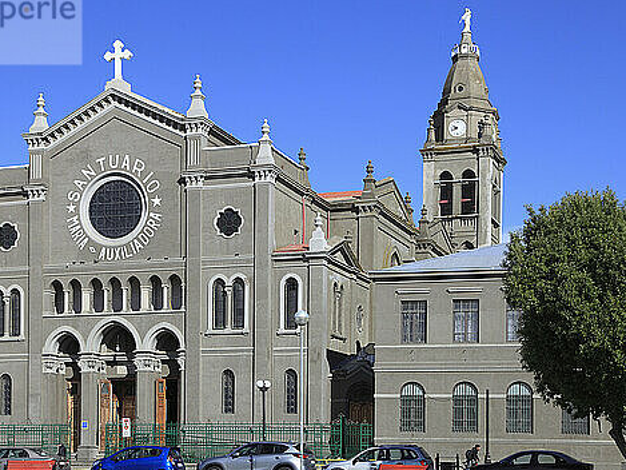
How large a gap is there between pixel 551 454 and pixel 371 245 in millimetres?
26629

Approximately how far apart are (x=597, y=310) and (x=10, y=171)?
126 feet

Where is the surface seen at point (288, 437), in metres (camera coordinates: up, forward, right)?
(-9.28, 56.93, -1.10)

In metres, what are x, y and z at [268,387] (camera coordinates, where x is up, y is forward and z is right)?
(-7.06, 57.28, -2.03)

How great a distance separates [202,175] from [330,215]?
10929mm

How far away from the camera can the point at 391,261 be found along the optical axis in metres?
72.7

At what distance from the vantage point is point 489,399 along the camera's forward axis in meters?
53.0

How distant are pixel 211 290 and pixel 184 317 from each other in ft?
6.10

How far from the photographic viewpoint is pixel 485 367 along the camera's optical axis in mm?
53319

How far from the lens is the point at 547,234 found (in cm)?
3672

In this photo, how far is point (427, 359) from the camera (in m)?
54.1

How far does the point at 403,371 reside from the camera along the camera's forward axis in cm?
5439

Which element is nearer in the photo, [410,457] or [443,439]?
[410,457]

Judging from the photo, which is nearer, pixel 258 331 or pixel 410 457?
pixel 410 457

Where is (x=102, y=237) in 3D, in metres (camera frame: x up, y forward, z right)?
(-0.10, 62.25, -10.63)

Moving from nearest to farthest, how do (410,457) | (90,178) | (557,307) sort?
(557,307) → (410,457) → (90,178)

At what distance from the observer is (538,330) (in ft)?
120

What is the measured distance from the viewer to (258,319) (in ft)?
192

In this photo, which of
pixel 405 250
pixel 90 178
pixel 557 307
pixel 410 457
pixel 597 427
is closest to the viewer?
pixel 557 307

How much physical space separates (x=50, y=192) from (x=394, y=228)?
20.6 m

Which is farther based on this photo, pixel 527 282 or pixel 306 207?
pixel 306 207

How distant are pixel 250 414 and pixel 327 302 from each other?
252 inches

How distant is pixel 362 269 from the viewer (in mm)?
66157
